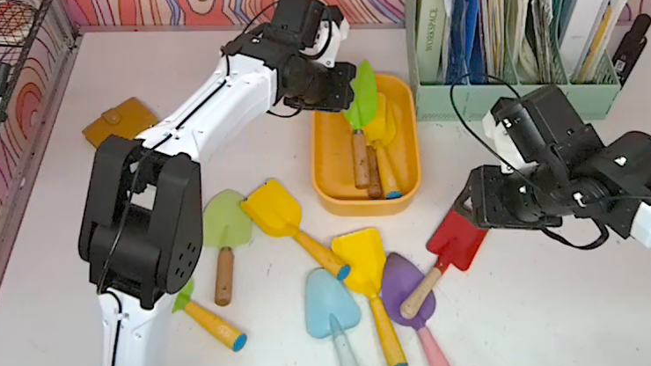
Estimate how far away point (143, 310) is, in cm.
57.2
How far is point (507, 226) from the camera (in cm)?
69.9
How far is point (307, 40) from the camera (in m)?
0.805
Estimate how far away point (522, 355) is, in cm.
85.6
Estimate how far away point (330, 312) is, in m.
0.883
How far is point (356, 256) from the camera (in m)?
0.924
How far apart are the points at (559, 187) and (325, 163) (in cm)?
49.9
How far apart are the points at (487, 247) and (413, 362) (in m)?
0.205
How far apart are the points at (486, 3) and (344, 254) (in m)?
0.431
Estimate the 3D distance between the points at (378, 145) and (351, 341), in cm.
31.1
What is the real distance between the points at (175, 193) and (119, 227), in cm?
7.0
